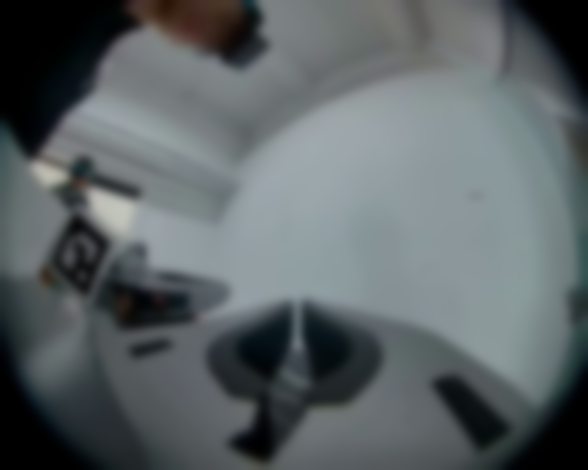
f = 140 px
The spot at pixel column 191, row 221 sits 1471mm from the camera.
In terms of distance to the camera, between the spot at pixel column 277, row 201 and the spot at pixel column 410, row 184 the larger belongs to the spot at pixel column 277, row 201.
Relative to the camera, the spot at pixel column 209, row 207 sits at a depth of 1647mm.
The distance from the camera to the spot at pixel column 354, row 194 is 667mm.
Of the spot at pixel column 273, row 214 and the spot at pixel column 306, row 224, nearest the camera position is the spot at pixel column 306, row 224.
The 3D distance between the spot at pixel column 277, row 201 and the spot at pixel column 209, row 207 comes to 1184mm.
